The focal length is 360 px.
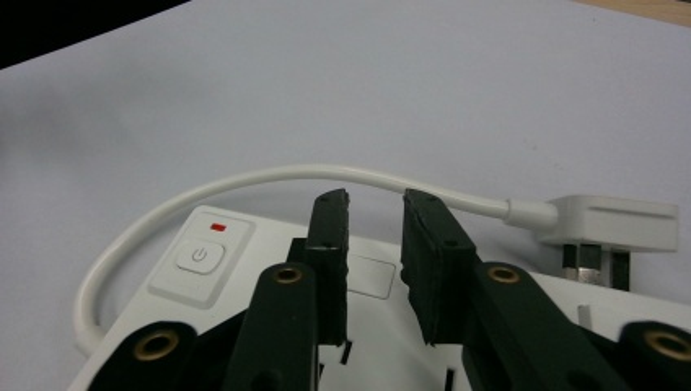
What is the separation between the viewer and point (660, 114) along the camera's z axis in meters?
0.195

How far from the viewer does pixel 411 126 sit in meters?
0.210

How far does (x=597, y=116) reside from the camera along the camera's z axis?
199mm

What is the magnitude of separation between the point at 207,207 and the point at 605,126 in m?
0.212

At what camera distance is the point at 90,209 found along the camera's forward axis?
0.635 feet

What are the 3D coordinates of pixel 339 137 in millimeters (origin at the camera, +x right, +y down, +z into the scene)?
(-3, -34, 211)

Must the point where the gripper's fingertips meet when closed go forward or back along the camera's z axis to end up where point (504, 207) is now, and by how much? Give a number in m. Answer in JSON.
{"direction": "forward", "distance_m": 0.022}

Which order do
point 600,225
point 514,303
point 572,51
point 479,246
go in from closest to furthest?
point 514,303 < point 600,225 < point 479,246 < point 572,51

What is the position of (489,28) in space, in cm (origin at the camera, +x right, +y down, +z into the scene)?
(11.3, -13.1, 27.6)

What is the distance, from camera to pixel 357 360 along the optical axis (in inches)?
4.19

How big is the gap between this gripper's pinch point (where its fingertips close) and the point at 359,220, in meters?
0.058

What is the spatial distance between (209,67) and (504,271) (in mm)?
279

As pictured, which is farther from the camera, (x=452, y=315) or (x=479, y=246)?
(x=479, y=246)

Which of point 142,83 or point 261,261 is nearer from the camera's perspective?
point 261,261

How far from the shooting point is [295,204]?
0.181 meters

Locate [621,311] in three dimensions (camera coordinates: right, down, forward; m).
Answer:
(0.067, 0.028, 0.085)

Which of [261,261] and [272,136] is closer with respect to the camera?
[261,261]

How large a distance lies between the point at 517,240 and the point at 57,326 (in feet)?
0.661

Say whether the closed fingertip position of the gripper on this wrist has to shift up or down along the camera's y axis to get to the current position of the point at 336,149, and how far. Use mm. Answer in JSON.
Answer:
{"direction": "up", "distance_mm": 33}

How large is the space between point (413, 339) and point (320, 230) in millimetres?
53

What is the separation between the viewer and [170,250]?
0.139 meters

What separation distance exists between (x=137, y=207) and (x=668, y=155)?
27.6 centimetres

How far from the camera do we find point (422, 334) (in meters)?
0.102

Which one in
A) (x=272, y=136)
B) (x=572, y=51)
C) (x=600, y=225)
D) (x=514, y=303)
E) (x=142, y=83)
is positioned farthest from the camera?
(x=142, y=83)

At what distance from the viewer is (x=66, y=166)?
0.219 m

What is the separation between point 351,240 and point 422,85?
0.145 metres

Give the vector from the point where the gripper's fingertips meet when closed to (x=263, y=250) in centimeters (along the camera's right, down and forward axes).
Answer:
(-4.0, 1.5, 2.3)
